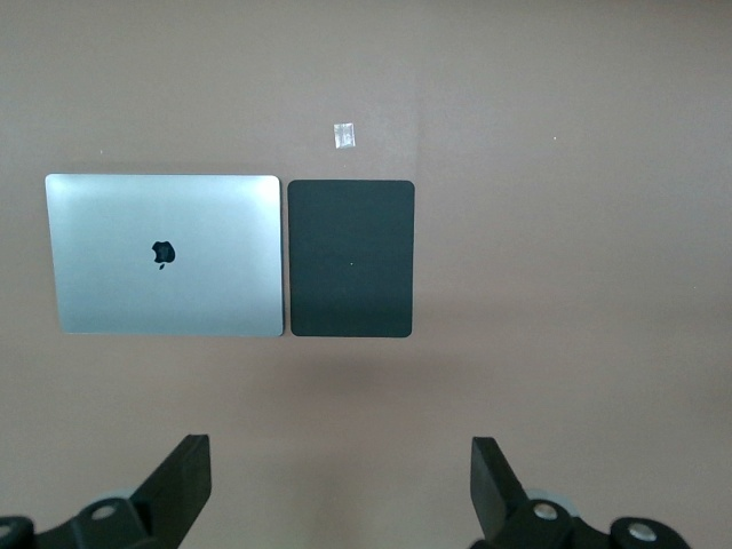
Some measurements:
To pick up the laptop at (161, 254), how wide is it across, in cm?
Around 21.0 centimetres
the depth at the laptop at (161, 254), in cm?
Around 58.0 centimetres
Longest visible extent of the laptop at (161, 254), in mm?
Around 306 millimetres
